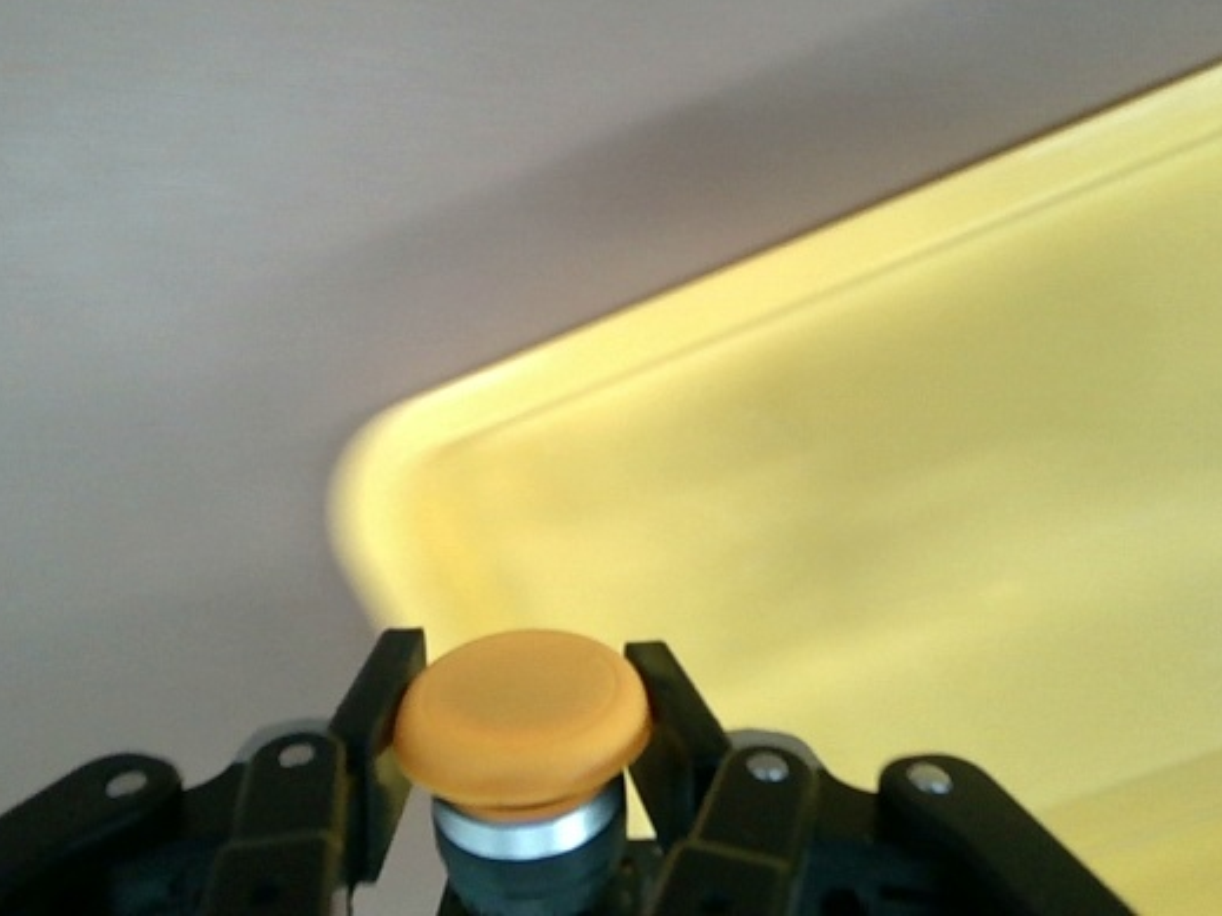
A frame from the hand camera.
Should the yellow tray @ (971, 474) be moved right or left so that it lands in the horizontal middle of the photo?
Left.
The yellow-orange cap @ (526, 717): which way does the yellow tray @ (971, 474) have to move to get there, right or left?
Left.
With the yellow-orange cap @ (526, 717) as the destination, does the yellow tray @ (971, 474) travel closer to the camera or farther from the camera?
Closer.
